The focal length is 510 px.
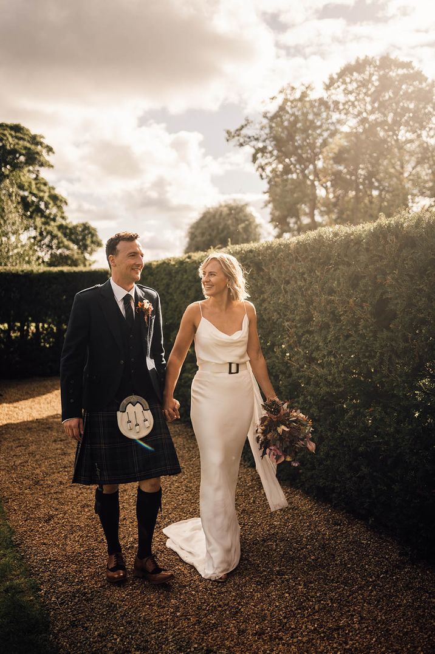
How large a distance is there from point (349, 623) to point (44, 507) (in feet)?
11.4

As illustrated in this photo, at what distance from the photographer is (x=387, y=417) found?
4469 millimetres

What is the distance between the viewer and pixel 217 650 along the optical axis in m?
3.12

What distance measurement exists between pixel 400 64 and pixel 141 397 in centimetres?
3605

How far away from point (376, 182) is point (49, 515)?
119 feet

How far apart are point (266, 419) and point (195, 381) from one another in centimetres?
67

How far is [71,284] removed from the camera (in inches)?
583

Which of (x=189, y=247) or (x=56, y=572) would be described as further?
(x=189, y=247)

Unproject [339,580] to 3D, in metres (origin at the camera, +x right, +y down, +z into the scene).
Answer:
(0.93, 1.94, 3.89)

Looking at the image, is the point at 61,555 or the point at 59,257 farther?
the point at 59,257

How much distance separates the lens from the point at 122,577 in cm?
384

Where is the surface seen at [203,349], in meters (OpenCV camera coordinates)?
(-0.11, 0.19, 4.24)

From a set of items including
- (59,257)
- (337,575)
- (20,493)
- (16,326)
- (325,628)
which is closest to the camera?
(325,628)

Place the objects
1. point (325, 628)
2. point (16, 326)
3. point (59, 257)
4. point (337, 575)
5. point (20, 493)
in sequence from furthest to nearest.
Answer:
point (59, 257) → point (16, 326) → point (20, 493) → point (337, 575) → point (325, 628)

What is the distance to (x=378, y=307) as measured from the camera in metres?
4.64

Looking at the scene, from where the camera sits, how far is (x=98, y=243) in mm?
43719

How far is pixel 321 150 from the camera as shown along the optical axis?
35.4m

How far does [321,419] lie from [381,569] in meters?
1.61

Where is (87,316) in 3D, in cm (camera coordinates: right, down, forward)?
(-95, -8, 371)

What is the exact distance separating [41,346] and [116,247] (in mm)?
11420

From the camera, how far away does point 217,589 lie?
378 cm

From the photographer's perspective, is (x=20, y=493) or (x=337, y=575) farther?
(x=20, y=493)

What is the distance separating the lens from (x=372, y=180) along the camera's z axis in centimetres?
3594
